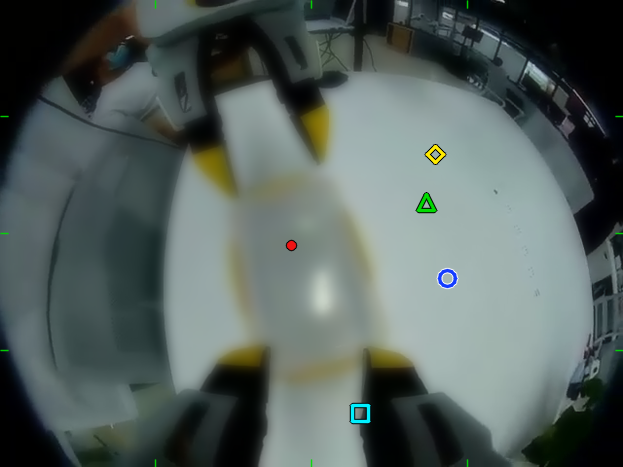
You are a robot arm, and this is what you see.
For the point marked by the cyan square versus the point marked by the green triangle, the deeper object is the point marked by the green triangle.
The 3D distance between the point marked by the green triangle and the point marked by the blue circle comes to 11.3 centimeters.
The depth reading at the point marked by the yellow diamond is 29.7 centimeters.
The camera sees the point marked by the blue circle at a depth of 22.1 centimeters.
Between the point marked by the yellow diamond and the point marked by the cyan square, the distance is 41.6 centimeters.
